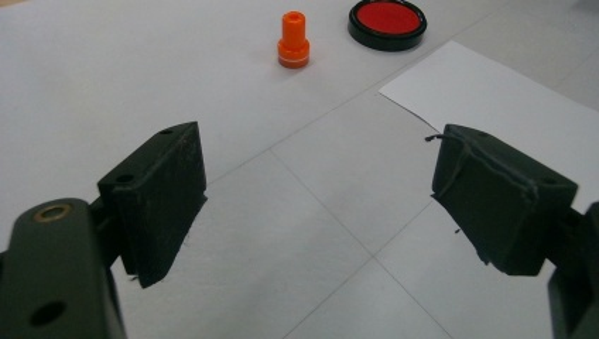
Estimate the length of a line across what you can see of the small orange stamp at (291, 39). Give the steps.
True span ≈ 2.1 cm
Endpoints: (280, 39), (307, 39)
Span in the image = 307 − 280 = 27 px
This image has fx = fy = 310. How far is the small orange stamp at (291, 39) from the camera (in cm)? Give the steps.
Distance = focal length × true span / span in the image = 310 × 2.1 / 27 = 24.1 cm
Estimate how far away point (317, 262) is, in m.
0.157
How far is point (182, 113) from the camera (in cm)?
21.4
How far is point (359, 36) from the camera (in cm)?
26.4
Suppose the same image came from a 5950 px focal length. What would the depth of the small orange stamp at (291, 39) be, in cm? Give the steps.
Distance = focal length × true span / span in the image = 5950 × 2.1 / 27 = 462.8 cm
